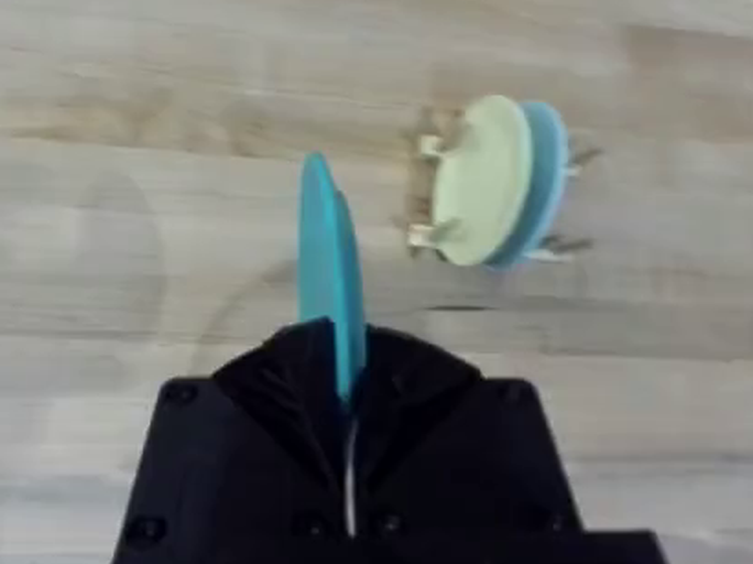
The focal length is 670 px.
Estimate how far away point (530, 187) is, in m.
0.420
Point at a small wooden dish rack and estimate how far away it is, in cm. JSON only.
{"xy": [435, 195], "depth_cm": 50.4}
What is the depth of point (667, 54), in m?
0.554
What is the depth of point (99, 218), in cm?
47.1
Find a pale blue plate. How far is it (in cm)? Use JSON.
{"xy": [545, 178], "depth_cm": 41.1}
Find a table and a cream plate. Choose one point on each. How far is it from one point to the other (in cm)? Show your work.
Table: pixel (22, 246), depth ≈ 46.1 cm
Cream plate: pixel (477, 178), depth ≈ 45.4 cm
Offset in the image plane ≈ 31.4 cm
Depth offset = 46.1 - 45.4 = 0.7 cm
Distance = √(offset in the image plane² + depth offset²) = √(31.4² + 0.7²) = 31.4 cm
